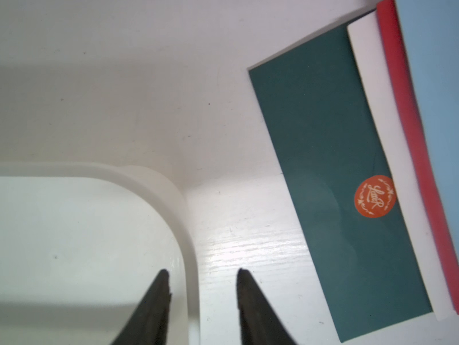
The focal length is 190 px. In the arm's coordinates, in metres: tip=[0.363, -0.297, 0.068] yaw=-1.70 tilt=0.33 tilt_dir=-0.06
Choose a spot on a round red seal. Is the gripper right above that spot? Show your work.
Round red seal: at (376, 195)
Where the gripper would land: (209, 228)
Offset right in the image ≈ 0.122 m
Offset up in the image ≈ 0.025 m
Image right, in the arm's axes = (cos(yaw), sin(yaw)) = (cos(-1.70), sin(-1.70)) = (-0.129, -0.992)
Image up, in the arm's axes = (-sin(yaw), cos(yaw)) = (0.992, -0.129)
Move = offset right × image right + offset up × image up = 0.122 × (-0.129, -0.992) + 0.025 × (0.992, -0.129) = (0.009, -0.124) m
Goal = tip + move = (0.363, -0.297) + (0.009, -0.124) = (0.372, -0.421) m
Length of the move = √(0.009² + (-0.124)²) = 0.124 m
Lined up (within 0.02 m)? 0.124 ≥ 0.02, so no
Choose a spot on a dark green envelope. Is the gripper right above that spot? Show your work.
Dark green envelope: at (307, 85)
Where the gripper would land: (209, 228)
Offset right in the image ≈ 0.067 m
Offset up in the image ≈ 0.097 m
Image right, in the arm's axes = (cos(yaw), sin(yaw)) = (cos(-1.70), sin(-1.70)) = (-0.129, -0.992)
Image up, in the arm's axes = (-sin(yaw), cos(yaw)) = (0.992, -0.129)
Move = offset right × image right + offset up × image up = 0.067 × (-0.129, -0.992) + 0.097 × (0.992, -0.129) = (0.088, -0.079) m
Goal = tip + move = (0.363, -0.297) + (0.088, -0.079) = (0.451, -0.376) m
Length of the move = √(0.088² + (-0.079)²) = 0.118 m
Lined up (within 0.02 m)? 0.118 ≥ 0.02, so no
